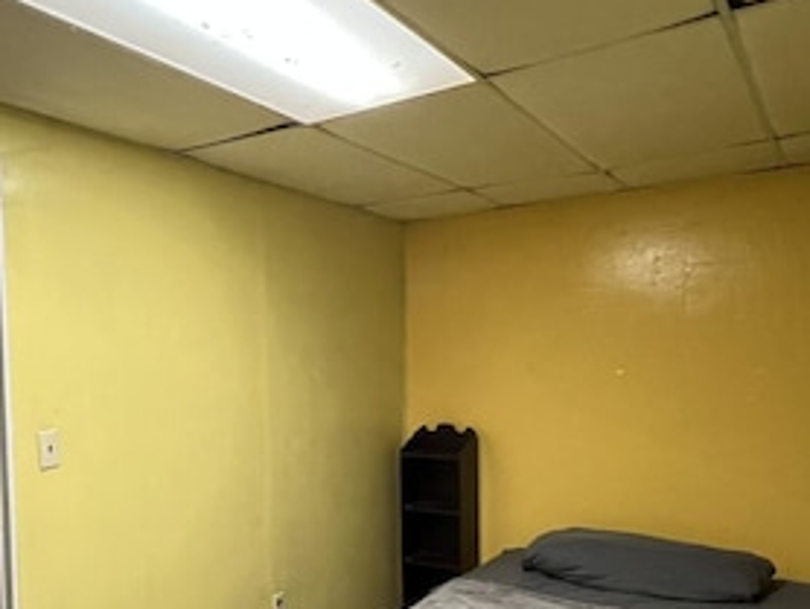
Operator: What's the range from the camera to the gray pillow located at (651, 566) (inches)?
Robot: The gray pillow located at (651, 566) sits about 108.4 inches away.
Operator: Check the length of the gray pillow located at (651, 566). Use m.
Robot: I'd guess 0.759 metres.
